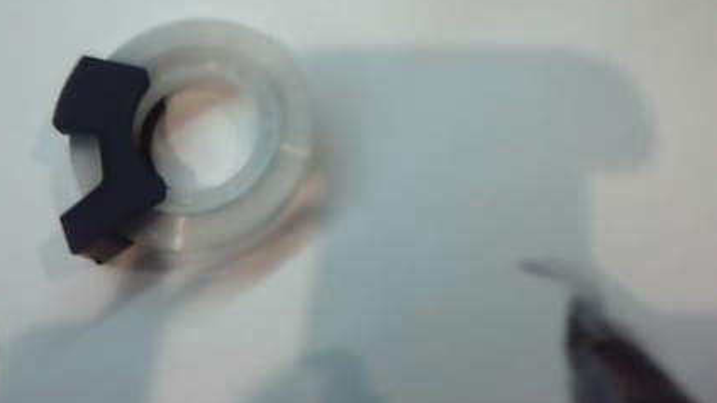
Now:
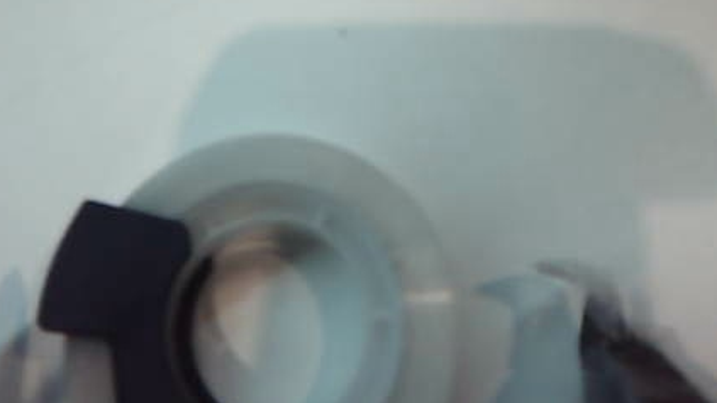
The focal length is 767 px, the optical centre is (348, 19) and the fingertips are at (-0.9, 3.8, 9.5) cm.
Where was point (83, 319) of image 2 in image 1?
[81, 122]
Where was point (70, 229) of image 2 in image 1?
[73, 72]
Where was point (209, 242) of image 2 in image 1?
[162, 85]
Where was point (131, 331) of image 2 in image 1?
[111, 128]
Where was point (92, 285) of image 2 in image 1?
[87, 103]
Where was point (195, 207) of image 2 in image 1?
[153, 60]
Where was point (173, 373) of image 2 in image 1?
[138, 154]
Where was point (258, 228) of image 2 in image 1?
[193, 76]
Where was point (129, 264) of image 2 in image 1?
[111, 92]
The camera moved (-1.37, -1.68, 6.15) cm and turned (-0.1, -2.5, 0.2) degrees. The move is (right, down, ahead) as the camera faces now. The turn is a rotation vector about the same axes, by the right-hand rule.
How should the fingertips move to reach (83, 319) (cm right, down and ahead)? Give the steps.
Same point in image 1: (81, 122)
Lens distortion: small
Corrected for the turn = (81, 122) rotated by (0.1, 2.5, -0.2) degrees = (118, 120)
Disparity in y = 120 − 319 = -199 px
Pixels from centre = 120 − 19 = 101 px
Depth = (focal length × move down − pixels from centre × move ahead) / disparity = (767 × (-1.68) − 101 × 6.15) / (-199) = (-1288.56 − 621.15) / (-199) = -1909.71 / (-199) = 9.6 cm
Right of the camera = (x − centre x) × depth / focal length = (83 − 348) × 9.6 / 767 = -3.3 cm
Down from the camera = (y − centre y) × depth / focal length = (319 − 19) × 9.6 / 767 = 3.8 cm
Offset = (right, down, depth) − fingertips = (-3.3, 3.8, 9.6) − (-0.9, 3.8, 9.5) = (-2.4, 0.0, 0.1) cm
Between the fingers? maybe
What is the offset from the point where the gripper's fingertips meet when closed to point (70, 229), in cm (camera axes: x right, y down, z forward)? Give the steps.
Same point in image 1: (73, 72)
Lens distortion: small
Corrected for the turn = (73, 72) rotated by (0.1, 2.5, -0.2) degrees = (110, 71)
Disparity in y = 71 − 229 = -158 px
Pixels from centre = 71 − 19 = 52 px
Depth = (focal length × move down − pixels from centre × move ahead) / disparity = (767 × (-1.68) − 52 × 6.15) / (-158) = (-1288.56 − 319.8) / (-158) = -1608.36 / (-158) = 10.2 cm
Right of the camera = (x − centre x) × depth / focal length = (70 − 348) × 10.2 / 767 = -3.7 cm
Down from the camera = (y − centre y) × depth / focal length = (229 − 19) × 10.2 / 767 = 2.8 cm
Offset = (right, down, depth) − fingertips = (-3.7, 2.8, 10.2) − (-0.9, 3.8, 9.5) = (-2.8, -1.0, 0.7) cm
Between the fingers? maybe
